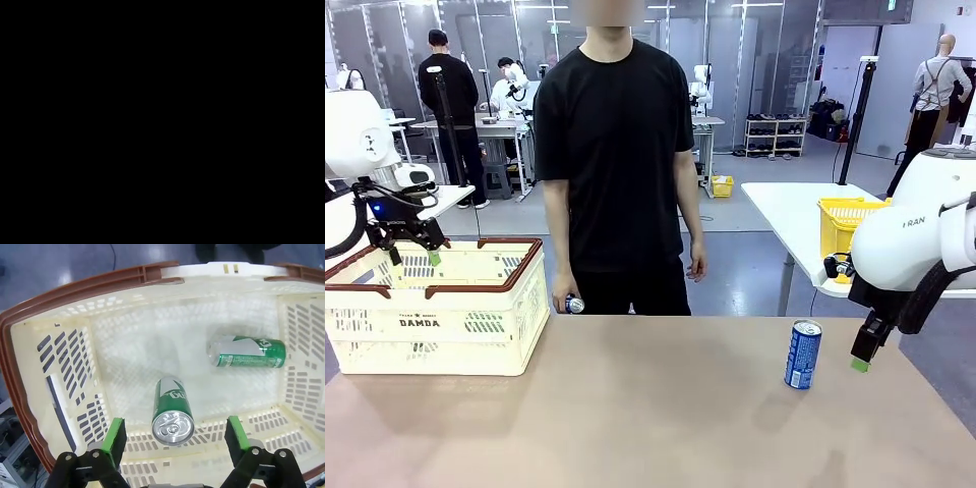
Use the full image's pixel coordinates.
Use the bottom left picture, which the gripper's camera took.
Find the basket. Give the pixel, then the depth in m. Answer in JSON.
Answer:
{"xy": [76, 292], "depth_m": 0.104}

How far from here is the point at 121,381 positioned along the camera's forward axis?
0.334 metres

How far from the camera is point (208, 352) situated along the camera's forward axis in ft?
1.044

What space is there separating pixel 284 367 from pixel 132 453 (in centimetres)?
33.1

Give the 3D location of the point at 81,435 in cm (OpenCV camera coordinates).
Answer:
(-11.1, 9.2, 22.8)

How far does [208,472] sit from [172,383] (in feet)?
0.479

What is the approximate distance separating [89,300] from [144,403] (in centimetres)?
25.1

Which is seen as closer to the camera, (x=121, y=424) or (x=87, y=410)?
(x=121, y=424)

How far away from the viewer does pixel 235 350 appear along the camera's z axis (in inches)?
10.45

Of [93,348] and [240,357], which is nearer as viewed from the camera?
[240,357]

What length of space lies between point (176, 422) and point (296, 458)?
197mm

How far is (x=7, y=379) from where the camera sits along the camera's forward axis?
11.9 centimetres

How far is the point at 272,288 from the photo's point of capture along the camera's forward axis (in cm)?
18.4

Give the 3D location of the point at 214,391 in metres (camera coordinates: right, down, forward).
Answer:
(0.099, 0.042, 0.339)

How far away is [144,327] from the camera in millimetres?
306

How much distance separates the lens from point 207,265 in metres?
0.104

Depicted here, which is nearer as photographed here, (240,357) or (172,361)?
(240,357)

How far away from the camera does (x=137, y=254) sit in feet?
3.336
